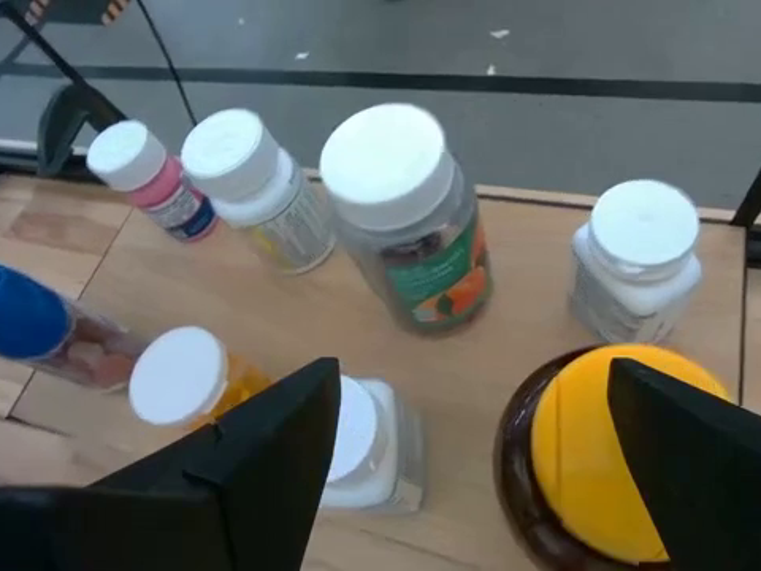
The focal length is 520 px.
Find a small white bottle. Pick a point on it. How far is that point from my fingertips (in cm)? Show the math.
Where the fingertips would meet: at (481, 376), depth ≈ 10.9 cm
Small white bottle: at (378, 462), depth ≈ 19.0 cm
Forward = object depth − fingertip depth = 19.0 − 10.9 = 8.1 cm
Right of the fingertips ≈ -3.0 cm
Down from the fingertips ≈ 4.5 cm
Total distance = √(forward² + right² + down²) = √(8.1² + (-3.0)² + 4.5²) = 9.7 cm
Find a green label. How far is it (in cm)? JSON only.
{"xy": [438, 272], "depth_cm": 22.2}
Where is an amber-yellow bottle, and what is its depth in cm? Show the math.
Location: (194, 379)
Edges: (135, 410), (228, 352)
Apparent size = √((228 − 135)² + (410 − 352)²) = 110 px
Physical size ≈ 4.7 cm
Distance from the camera = focal length × physical size ÷ apparent size = 520 × 4.7 ÷ 110 = 22.2 cm
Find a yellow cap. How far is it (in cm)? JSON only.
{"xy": [582, 473], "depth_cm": 11.1}
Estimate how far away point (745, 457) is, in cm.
6.7
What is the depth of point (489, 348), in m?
0.274
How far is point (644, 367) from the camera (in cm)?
10.0
